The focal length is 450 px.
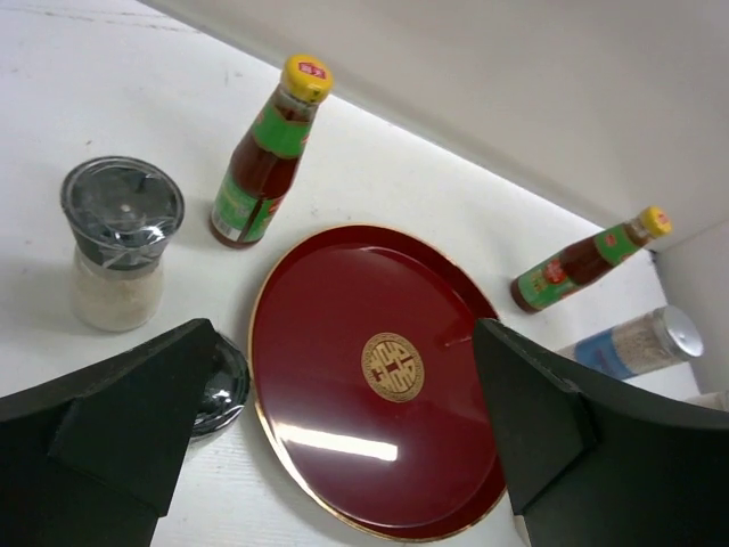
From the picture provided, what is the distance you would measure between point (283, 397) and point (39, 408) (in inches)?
12.00

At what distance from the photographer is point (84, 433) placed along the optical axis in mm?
81

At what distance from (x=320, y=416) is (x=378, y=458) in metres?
0.064

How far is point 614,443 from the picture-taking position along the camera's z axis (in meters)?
0.068

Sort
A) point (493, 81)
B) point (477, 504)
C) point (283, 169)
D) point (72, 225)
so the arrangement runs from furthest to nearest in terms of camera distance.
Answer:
1. point (493, 81)
2. point (477, 504)
3. point (283, 169)
4. point (72, 225)

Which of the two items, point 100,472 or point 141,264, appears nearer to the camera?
point 100,472

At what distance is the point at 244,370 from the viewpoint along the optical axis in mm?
258

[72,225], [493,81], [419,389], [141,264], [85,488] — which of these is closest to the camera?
[85,488]

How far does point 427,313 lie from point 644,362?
0.230m

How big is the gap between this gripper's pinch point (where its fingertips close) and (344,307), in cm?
29.3

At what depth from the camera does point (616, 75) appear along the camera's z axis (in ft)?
1.891

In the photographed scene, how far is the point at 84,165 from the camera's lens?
24.1 centimetres

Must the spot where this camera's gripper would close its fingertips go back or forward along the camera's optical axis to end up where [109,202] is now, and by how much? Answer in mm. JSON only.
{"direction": "forward", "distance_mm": 90}

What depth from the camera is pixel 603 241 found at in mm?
484

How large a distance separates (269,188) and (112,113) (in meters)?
0.202

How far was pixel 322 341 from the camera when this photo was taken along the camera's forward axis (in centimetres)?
41.3

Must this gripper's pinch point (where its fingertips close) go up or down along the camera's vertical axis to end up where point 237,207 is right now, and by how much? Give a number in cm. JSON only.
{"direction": "up", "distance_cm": 7.6}

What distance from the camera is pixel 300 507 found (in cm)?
34.1

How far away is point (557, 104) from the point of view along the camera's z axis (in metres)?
0.619

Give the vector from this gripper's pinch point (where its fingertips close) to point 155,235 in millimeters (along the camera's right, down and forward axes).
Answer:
(-107, -41, 97)

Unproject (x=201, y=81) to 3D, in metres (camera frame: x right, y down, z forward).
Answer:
(-0.174, -0.223, 0.495)

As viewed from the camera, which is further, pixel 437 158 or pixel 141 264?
pixel 437 158

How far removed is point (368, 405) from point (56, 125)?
1.227ft

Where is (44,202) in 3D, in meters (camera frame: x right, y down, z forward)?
(-0.252, -0.063, 0.355)

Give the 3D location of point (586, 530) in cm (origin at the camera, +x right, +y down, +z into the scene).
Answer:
(4.1, 4.5, 7.9)

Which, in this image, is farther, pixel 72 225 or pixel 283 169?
pixel 283 169

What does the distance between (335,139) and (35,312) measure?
14.72 inches
